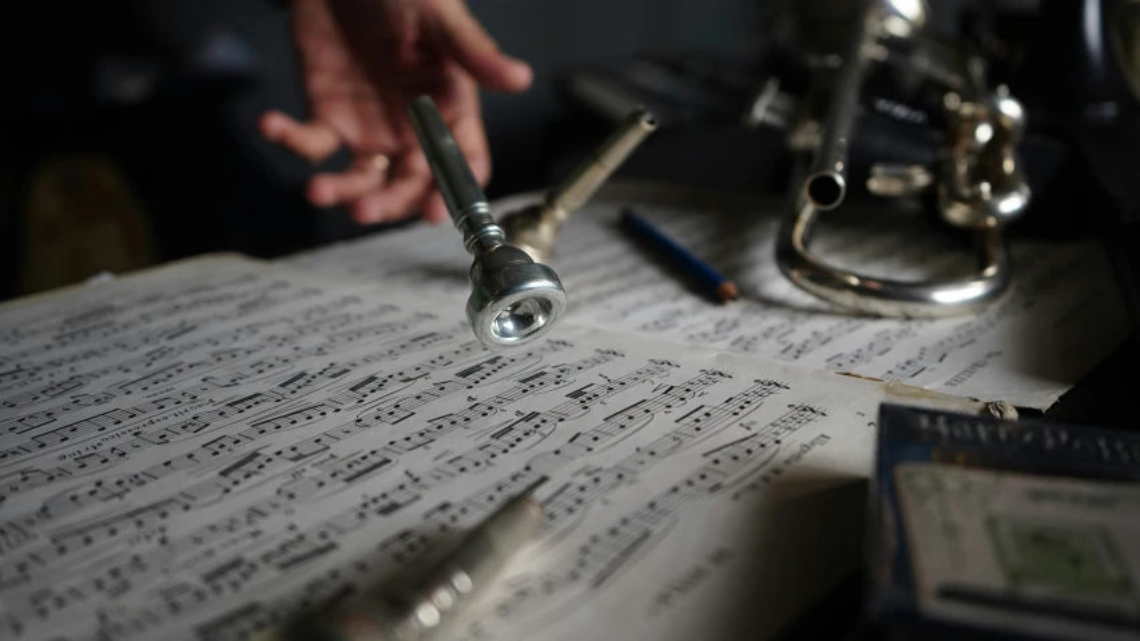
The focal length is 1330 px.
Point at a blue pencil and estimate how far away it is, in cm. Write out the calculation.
Location: (679, 257)
Edge pixels: (622, 214), (734, 298)
Size in the image = sqrt((734 - 622)^2 + (298 - 214)^2) = 140 px
True size: about 5.4 cm
Distance from the camera = focal length * true size / size in the image = 1330 * 5.4 / 140 = 51.3 cm
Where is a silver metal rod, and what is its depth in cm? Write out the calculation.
Location: (496, 265)
Edge pixels: (416, 99), (533, 339)
Size in the image = sqrt((533 - 416)^2 + (339 - 99)^2) = 267 px
True size: about 7.9 cm
Distance from the camera = focal length * true size / size in the image = 1330 * 7.9 / 267 = 39.4 cm
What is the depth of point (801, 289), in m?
0.467
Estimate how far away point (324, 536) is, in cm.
33.1
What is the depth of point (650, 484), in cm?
34.8
